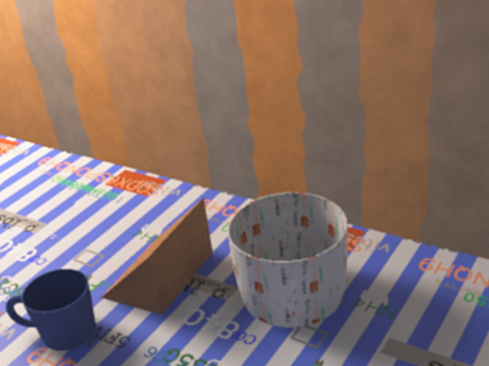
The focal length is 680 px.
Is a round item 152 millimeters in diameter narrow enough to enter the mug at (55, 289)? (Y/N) N
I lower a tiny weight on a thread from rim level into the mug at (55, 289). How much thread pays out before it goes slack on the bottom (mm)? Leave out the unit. 64
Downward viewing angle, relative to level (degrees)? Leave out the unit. 31
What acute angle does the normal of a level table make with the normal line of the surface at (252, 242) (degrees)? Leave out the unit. 86
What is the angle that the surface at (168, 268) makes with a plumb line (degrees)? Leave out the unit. 0
